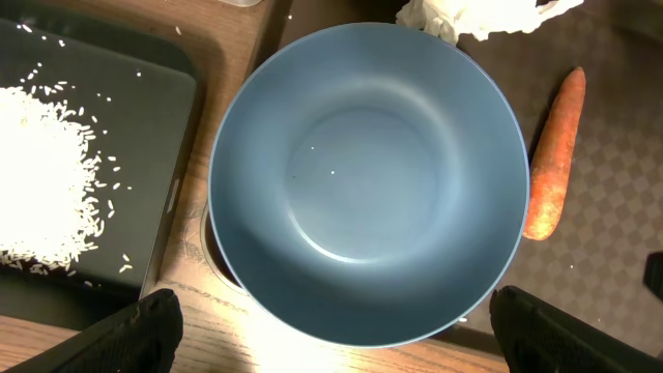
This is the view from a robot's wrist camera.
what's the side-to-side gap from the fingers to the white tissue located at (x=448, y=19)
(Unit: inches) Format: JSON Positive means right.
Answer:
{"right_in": 3}
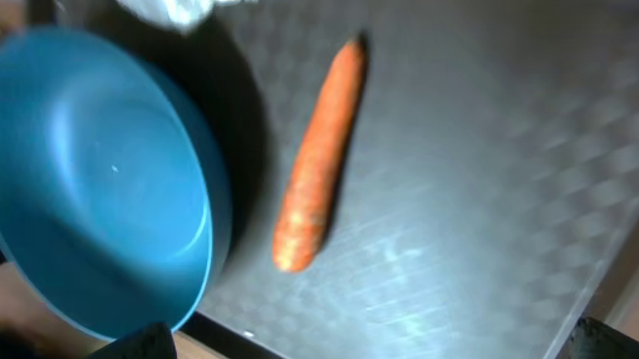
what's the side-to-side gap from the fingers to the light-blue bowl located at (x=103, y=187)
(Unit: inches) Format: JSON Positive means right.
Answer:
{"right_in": -8}
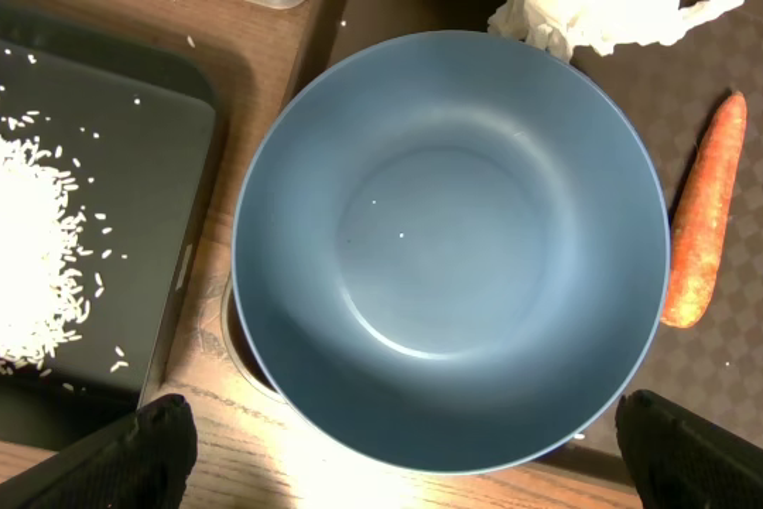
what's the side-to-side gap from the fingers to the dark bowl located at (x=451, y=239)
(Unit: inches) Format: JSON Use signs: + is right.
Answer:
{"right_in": 1}
